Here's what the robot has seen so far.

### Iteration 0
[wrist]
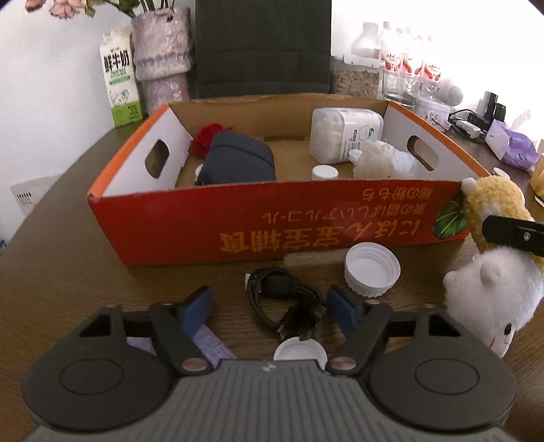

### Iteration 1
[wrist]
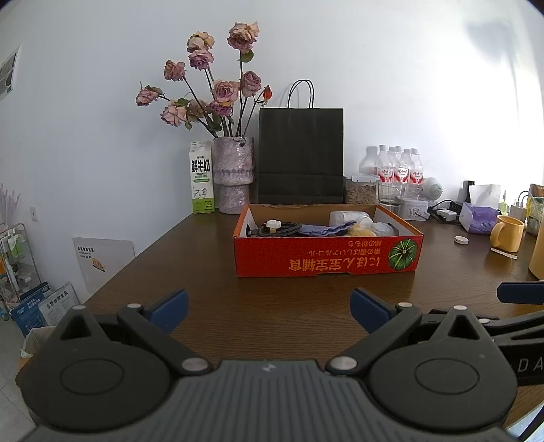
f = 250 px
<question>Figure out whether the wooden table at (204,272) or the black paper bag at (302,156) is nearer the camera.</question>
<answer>the wooden table</answer>
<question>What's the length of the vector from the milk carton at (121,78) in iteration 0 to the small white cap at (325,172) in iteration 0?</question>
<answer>around 0.483 m</answer>
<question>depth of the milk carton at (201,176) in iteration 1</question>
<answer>around 0.771 m</answer>
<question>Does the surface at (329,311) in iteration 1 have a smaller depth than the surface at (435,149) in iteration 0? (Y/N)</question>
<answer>N</answer>
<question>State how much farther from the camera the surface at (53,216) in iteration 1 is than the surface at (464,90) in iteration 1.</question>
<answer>around 0.333 m</answer>
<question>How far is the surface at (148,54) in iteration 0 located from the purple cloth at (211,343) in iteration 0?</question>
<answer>around 0.495 m</answer>
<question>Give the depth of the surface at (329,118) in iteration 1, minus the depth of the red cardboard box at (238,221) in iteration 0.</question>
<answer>0.513 m</answer>
